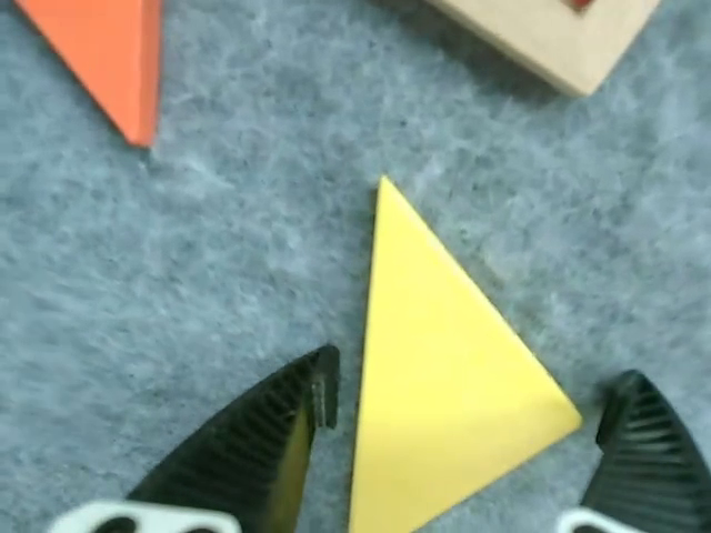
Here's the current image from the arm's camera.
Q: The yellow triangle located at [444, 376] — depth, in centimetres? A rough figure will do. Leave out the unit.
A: 11
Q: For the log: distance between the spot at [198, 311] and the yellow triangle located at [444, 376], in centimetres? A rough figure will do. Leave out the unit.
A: 6
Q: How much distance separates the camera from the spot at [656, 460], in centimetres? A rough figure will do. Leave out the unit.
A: 9
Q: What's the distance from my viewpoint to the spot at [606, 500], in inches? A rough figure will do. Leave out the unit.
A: 3
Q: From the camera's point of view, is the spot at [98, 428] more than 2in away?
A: Yes
